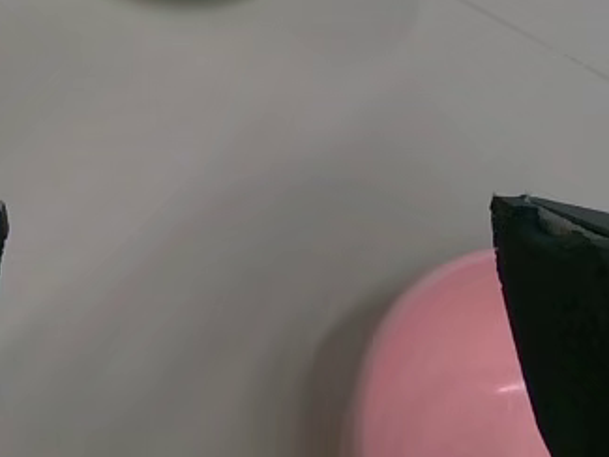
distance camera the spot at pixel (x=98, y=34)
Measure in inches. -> The depth is 11.4 in.
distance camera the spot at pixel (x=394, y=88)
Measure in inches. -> The depth is 12.9 in.
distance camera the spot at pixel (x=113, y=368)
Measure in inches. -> The depth is 8.6 in.
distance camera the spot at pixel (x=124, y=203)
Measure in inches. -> The depth is 9.8 in.
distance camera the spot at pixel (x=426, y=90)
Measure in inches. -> The depth is 13.1 in.
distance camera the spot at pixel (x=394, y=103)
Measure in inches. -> The depth is 12.7 in.
